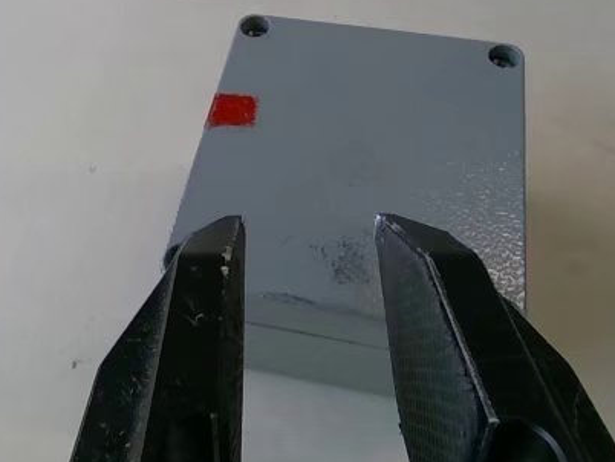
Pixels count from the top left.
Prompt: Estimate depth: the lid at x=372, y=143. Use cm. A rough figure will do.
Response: ~14 centimetres

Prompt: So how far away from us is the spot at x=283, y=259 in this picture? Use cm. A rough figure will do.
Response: ~12 centimetres

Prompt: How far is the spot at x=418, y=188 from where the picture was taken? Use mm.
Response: ~131 millimetres

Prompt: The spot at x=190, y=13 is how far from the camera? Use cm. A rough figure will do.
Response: ~23 centimetres

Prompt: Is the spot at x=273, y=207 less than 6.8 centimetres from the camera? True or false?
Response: False

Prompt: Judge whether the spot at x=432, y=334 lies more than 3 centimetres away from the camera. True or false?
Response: True

